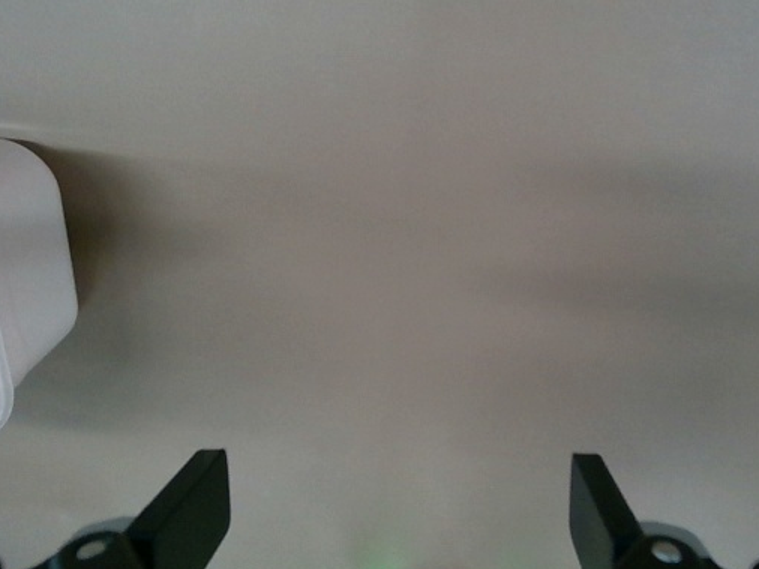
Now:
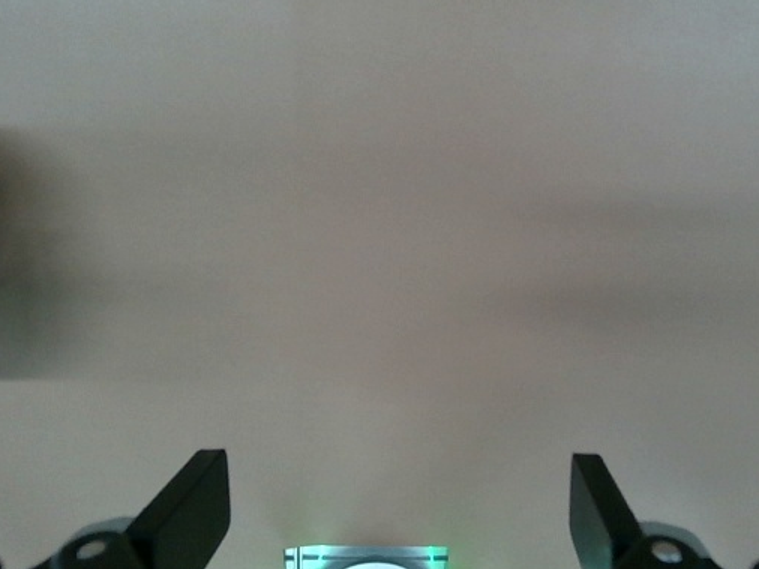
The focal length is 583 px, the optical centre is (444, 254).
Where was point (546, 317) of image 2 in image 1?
[647, 373]
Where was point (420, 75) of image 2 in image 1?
[543, 122]
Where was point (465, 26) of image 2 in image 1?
[596, 72]
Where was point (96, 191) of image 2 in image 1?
[199, 222]
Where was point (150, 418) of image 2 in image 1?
[235, 444]
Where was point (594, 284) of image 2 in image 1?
[702, 344]
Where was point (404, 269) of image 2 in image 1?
[504, 317]
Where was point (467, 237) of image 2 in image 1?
[573, 289]
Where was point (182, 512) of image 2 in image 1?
on the gripper
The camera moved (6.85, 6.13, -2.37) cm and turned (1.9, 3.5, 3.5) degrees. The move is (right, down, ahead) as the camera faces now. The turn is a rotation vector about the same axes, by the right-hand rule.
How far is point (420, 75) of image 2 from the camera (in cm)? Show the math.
Match in image 1: (543, 122)
Lens distortion: small
Corrected for the turn = (543, 122) rotated by (-1.9, -3.5, -3.5) degrees = (499, 139)
Disparity in x = 499 - 420 = 79 px
Pixels from centre = 499 - 444 = 55 px
Depth = (focal length * move right - pixels from centre * move ahead) / disparity = (583 * 6.85 - 55 * (-2.37)) / 79 = (3993.55 - (-130.35)) / 79 = 4123.9 / 79 = 52.2 cm
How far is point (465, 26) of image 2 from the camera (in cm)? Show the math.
Match in image 1: (596, 72)
Lens distortion: small
Corrected for the turn = (596, 72) rotated by (-1.9, -3.5, -3.5) degrees = (547, 88)
Disparity in x = 547 - 465 = 82 px
Pixels from centre = 547 - 444 = 103 px
Depth = (focal length * move right - pixels from centre * move ahead) / disparity = (583 * 6.85 - 103 * (-2.37)) / 82 = (3993.55 - (-244.11)) / 82 = 4237.66 / 82 = 51.7 cm
